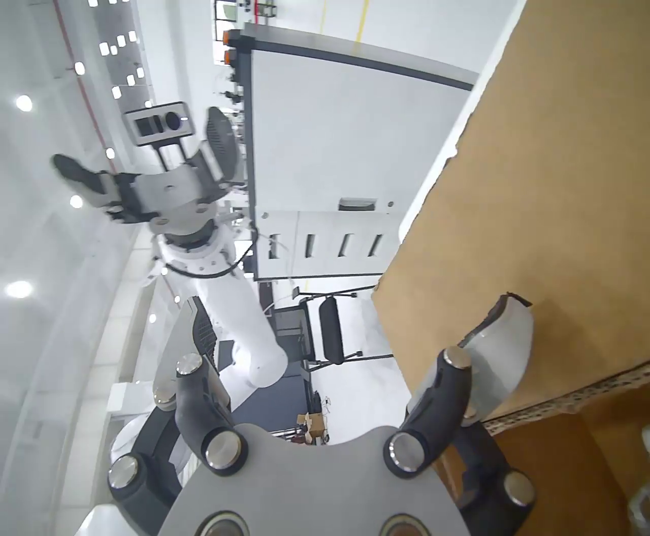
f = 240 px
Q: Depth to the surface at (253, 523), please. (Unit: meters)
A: 0.047 meters.
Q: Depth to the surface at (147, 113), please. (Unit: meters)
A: 0.241 meters.
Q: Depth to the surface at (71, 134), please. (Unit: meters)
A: 3.443 meters.
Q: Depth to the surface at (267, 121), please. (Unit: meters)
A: 0.527 meters.
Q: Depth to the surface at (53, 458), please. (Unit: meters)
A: 3.037 meters.
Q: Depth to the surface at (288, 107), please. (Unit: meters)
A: 0.518 meters.
